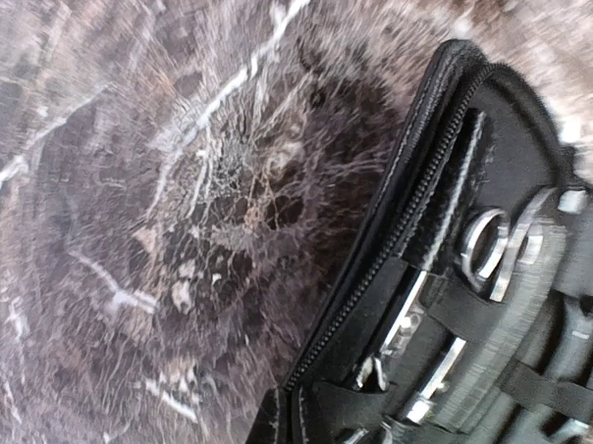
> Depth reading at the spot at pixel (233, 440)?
The camera is 16.9 centimeters from the spot at pixel (233, 440).
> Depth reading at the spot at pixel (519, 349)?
The camera is 13.1 centimeters from the spot at pixel (519, 349).
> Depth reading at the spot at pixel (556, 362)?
The camera is 12.6 centimeters from the spot at pixel (556, 362).
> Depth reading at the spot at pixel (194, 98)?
The camera is 16.1 centimeters from the spot at pixel (194, 98).
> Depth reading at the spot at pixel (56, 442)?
The camera is 19.6 centimeters from the spot at pixel (56, 442).
